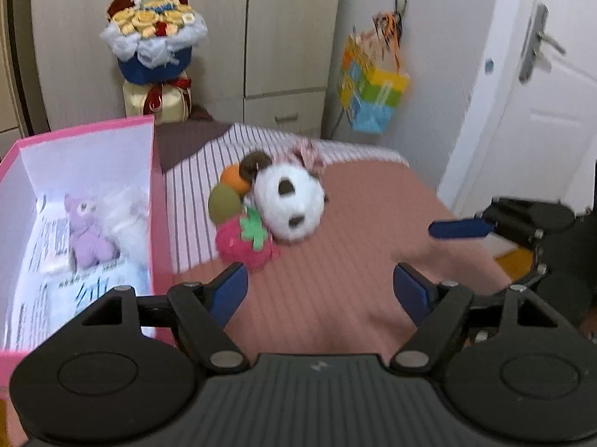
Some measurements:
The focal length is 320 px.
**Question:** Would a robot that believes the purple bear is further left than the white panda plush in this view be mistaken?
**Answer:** no

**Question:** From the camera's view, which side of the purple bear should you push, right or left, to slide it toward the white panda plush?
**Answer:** left

